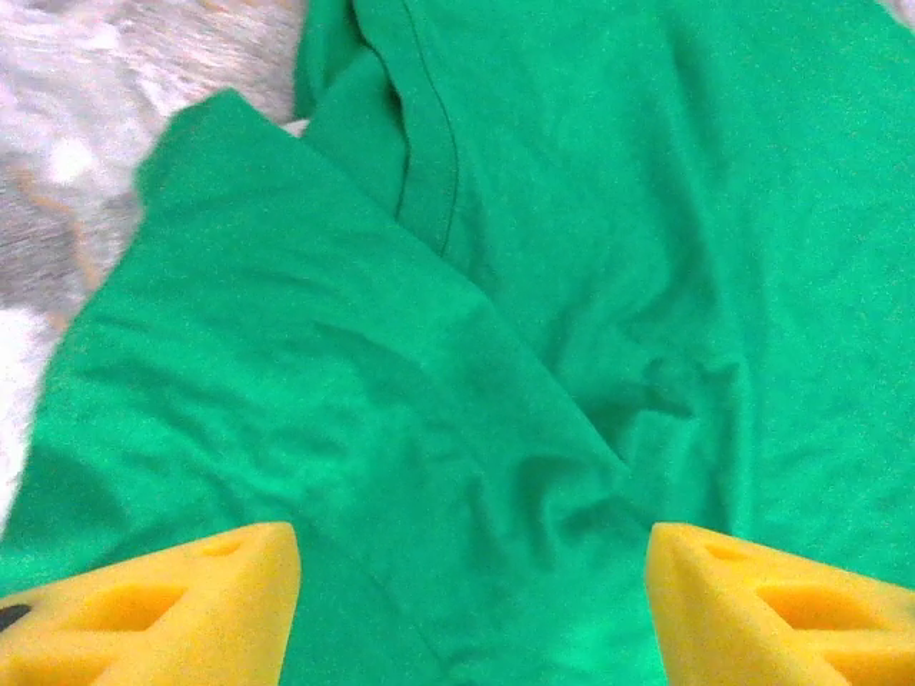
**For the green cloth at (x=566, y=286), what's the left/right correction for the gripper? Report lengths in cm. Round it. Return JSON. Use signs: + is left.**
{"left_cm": -4}

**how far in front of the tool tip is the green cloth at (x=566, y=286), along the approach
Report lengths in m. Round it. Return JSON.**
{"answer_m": 0.14}

